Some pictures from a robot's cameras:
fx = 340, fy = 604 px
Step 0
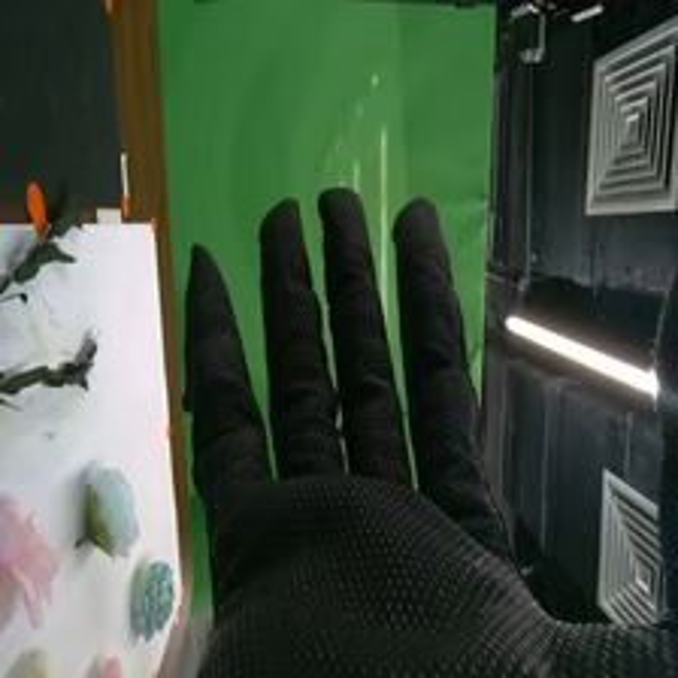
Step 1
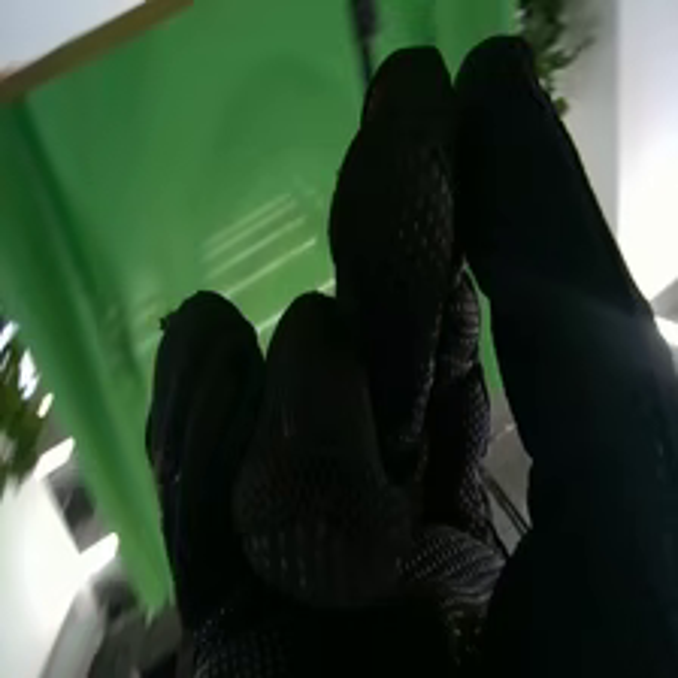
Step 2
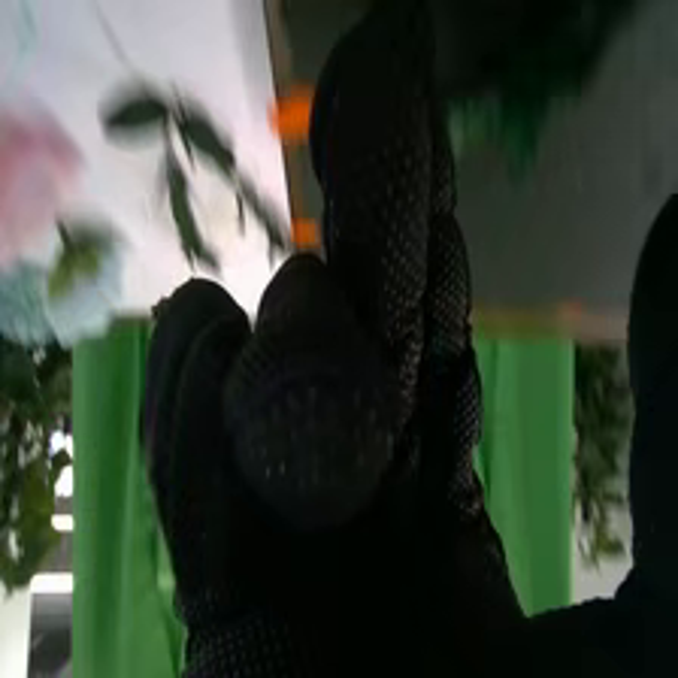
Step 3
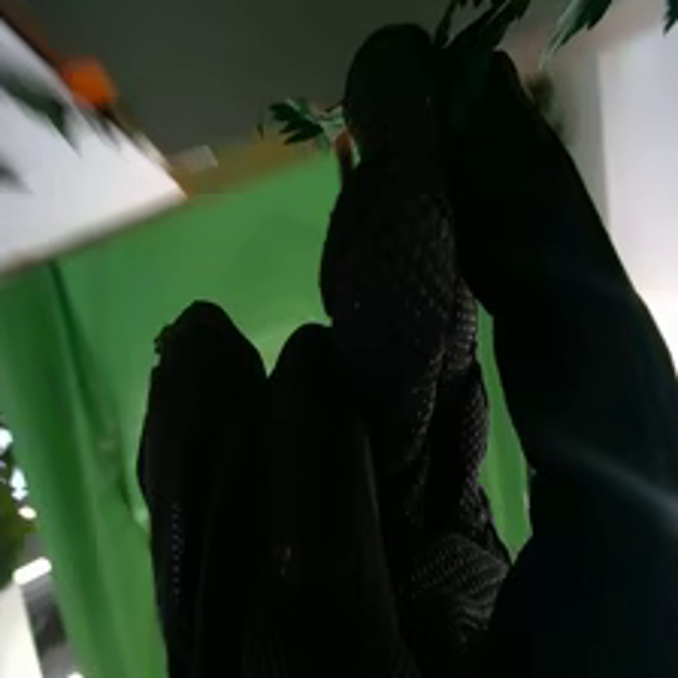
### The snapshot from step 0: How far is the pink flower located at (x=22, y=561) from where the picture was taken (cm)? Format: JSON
{"answer_cm": 21.8}

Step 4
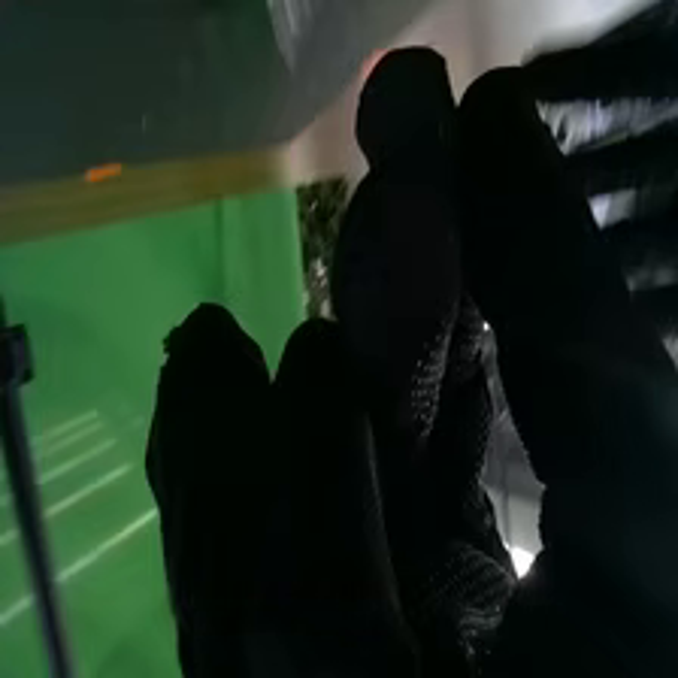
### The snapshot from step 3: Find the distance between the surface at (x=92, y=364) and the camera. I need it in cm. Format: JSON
{"answer_cm": 127.4}

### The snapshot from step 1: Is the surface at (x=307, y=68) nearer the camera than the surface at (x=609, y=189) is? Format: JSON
{"answer": true}

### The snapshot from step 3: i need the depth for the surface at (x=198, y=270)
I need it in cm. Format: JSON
{"answer_cm": 122.5}

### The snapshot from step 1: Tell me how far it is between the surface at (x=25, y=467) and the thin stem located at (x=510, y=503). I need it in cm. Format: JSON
{"answer_cm": 382.6}

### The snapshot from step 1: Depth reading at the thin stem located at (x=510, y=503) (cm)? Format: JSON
{"answer_cm": 296.0}

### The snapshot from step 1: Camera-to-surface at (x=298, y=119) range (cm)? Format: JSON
{"answer_cm": 118.8}

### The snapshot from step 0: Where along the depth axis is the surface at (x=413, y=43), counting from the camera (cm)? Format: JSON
{"answer_cm": 134.4}

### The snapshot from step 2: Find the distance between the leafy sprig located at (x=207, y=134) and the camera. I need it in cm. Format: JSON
{"answer_cm": 14.8}

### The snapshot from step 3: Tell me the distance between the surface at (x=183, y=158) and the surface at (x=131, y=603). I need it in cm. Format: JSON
{"answer_cm": 141.8}

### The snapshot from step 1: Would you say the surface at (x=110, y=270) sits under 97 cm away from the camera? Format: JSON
{"answer": false}

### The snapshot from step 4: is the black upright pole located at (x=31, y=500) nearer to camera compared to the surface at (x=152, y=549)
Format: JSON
{"answer": true}

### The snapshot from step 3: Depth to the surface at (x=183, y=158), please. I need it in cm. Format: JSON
{"answer_cm": 27.2}

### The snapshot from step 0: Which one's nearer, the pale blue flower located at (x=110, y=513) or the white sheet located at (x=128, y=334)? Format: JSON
{"answer": "pale blue flower"}

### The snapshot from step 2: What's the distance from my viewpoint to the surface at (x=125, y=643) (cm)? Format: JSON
{"answer_cm": 127.2}

